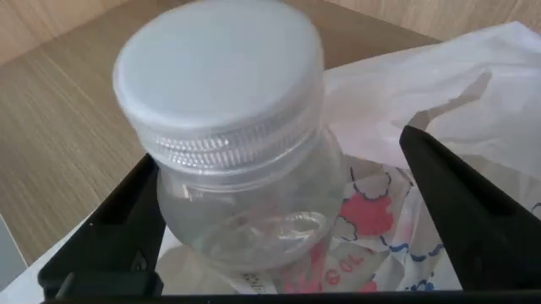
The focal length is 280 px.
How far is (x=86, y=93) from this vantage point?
34.2 cm

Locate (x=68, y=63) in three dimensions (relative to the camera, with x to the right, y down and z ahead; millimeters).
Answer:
(-281, -123, 383)

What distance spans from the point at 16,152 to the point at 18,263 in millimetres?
133

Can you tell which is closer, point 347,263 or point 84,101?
point 347,263

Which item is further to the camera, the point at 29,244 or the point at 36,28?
the point at 36,28

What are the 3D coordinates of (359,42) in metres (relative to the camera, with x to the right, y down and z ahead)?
(0.115, -0.138, 0.348)

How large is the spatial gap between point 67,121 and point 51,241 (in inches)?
5.87

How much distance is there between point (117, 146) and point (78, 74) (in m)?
0.159

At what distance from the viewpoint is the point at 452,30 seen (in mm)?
295

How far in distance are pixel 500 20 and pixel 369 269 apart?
26.8 centimetres

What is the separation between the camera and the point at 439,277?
0.161 m

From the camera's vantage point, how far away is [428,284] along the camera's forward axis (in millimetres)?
163

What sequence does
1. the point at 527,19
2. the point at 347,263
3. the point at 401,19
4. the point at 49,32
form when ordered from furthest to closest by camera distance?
1. the point at 49,32
2. the point at 401,19
3. the point at 527,19
4. the point at 347,263

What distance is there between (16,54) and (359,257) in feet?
1.733

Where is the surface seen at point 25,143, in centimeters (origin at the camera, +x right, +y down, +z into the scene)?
(-26.7, -0.9, 29.9)

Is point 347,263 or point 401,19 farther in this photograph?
point 401,19

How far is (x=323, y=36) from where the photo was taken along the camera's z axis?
0.362 metres

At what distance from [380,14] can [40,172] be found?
1.380 ft

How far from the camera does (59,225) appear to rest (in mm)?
239

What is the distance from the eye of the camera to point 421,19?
31.0cm

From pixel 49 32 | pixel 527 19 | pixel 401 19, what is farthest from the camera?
pixel 49 32

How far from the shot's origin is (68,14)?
1.372 ft

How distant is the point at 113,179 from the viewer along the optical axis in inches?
10.36
